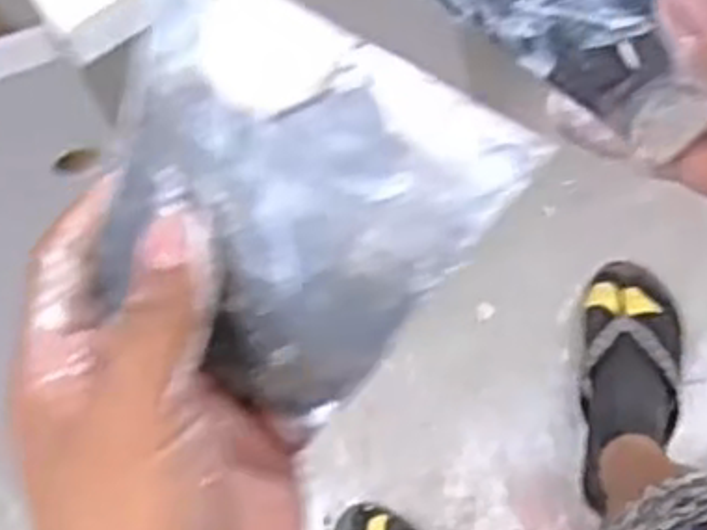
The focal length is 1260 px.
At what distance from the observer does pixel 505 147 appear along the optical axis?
31.3 cm

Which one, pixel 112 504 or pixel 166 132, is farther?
pixel 166 132

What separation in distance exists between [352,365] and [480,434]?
41.41 inches

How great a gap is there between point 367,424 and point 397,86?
102.8cm

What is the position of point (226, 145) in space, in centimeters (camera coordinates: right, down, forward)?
(-3.4, -3.1, 33.3)

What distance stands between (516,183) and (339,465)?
1049 mm

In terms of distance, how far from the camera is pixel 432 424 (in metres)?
1.343

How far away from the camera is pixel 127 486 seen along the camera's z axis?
0.989 feet

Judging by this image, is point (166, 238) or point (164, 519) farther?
point (166, 238)

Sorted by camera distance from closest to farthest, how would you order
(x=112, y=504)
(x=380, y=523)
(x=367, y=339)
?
(x=112, y=504) < (x=367, y=339) < (x=380, y=523)

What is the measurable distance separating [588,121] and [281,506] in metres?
0.132

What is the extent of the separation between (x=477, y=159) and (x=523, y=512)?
3.589 ft

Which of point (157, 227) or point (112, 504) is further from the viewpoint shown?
point (157, 227)

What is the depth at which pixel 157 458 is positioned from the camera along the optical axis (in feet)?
1.002

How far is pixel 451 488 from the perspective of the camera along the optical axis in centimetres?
134.3

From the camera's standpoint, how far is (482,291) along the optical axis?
137.6 centimetres

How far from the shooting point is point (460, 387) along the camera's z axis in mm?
1385

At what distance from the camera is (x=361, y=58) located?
318mm

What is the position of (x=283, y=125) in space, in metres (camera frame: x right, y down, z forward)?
(-0.018, -0.036, 0.328)

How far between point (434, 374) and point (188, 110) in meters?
1.077

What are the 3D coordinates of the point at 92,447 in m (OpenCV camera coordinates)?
(-0.064, 0.045, 0.307)

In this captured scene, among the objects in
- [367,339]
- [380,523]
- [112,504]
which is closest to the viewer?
[112,504]

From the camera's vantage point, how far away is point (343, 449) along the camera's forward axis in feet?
4.386
